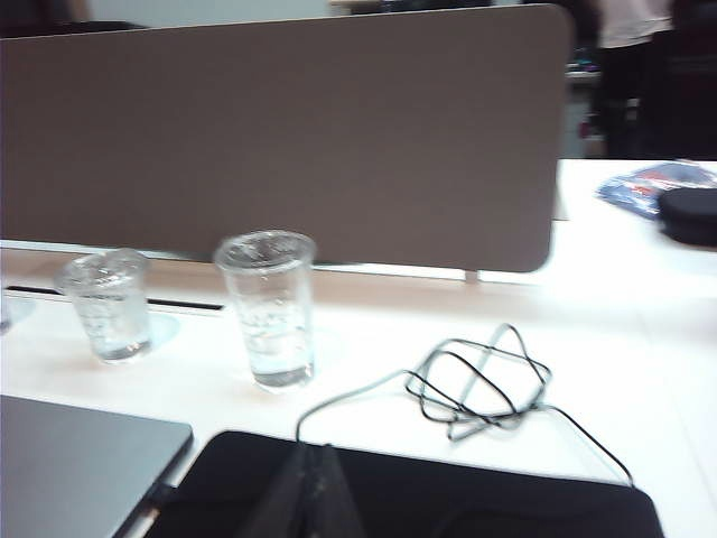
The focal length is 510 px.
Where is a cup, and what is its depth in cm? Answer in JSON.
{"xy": [264, 266], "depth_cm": 46.0}
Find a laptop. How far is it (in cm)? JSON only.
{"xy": [81, 467], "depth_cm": 41.6}
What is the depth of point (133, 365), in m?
0.578
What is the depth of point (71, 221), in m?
0.863
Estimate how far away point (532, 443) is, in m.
0.440
